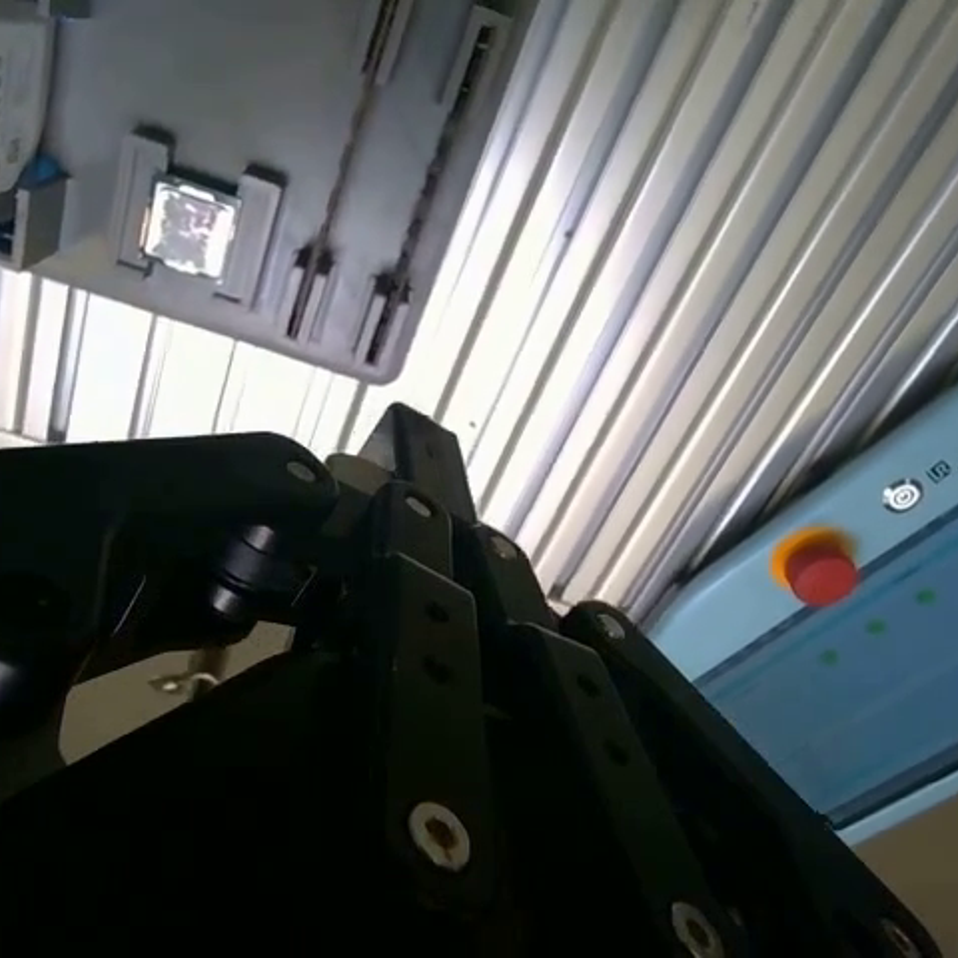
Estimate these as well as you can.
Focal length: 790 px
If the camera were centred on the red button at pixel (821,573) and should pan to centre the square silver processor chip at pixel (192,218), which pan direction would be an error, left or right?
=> right
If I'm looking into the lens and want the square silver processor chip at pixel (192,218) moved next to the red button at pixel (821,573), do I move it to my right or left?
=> left
